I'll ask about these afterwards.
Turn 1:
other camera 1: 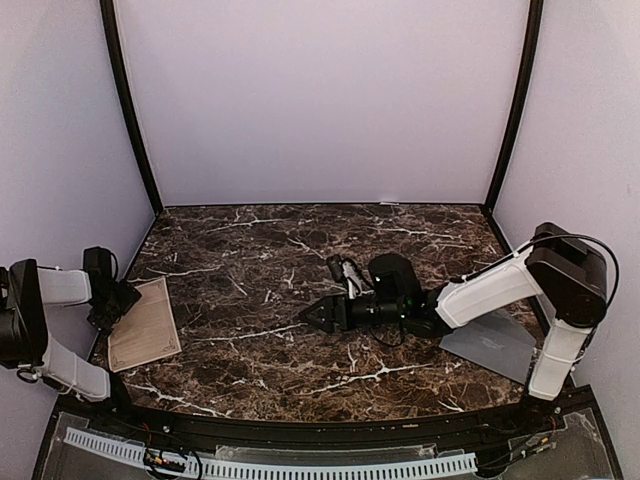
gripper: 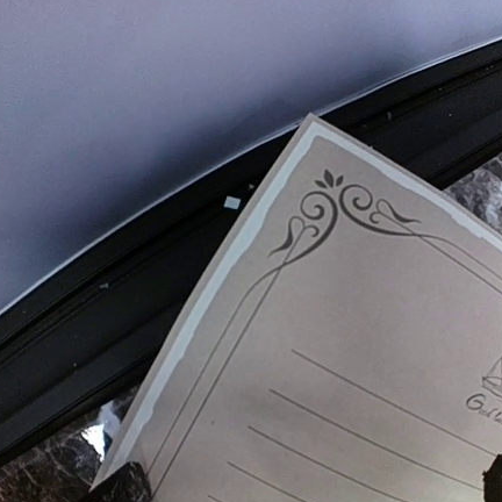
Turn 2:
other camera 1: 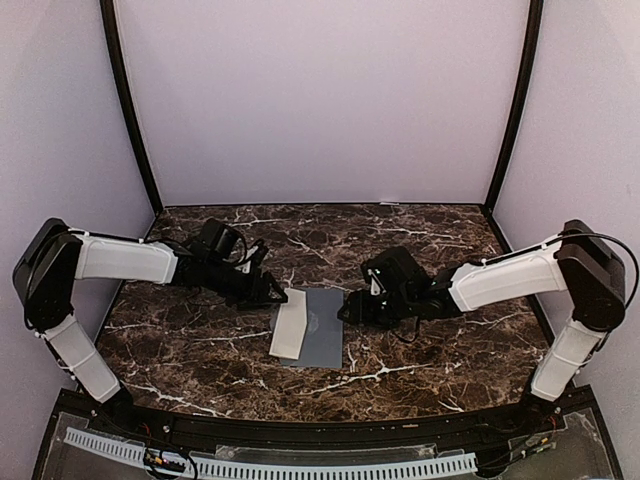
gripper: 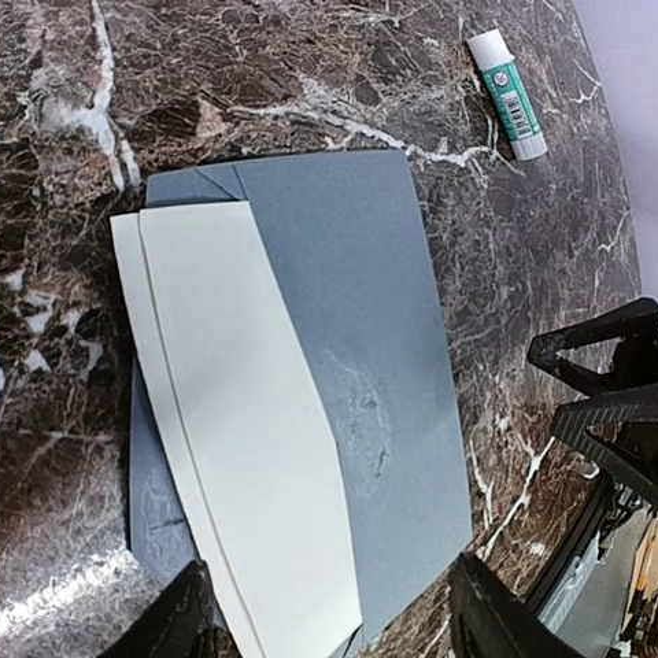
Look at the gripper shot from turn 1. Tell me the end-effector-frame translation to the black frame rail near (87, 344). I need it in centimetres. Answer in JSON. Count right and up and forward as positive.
{"right_cm": -6.3, "up_cm": 3.1, "forward_cm": 1.7}

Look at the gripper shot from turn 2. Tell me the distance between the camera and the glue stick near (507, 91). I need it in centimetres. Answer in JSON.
{"result_cm": 25.8}

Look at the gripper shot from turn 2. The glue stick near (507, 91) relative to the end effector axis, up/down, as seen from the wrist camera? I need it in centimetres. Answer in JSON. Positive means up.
{"up_cm": 12.2}

